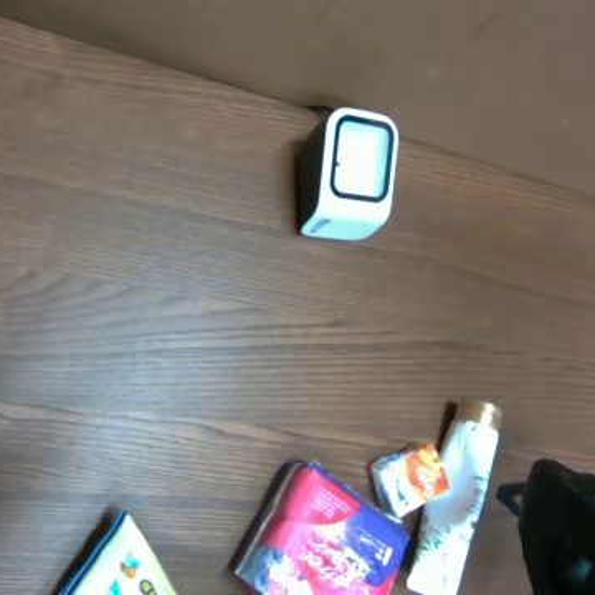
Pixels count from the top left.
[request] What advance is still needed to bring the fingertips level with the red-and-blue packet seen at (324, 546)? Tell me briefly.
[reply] Approximately 26.1 centimetres.
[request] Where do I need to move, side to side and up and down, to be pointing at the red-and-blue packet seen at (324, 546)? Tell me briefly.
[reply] Approximately 8.4 centimetres to the right and 33.6 centimetres down.
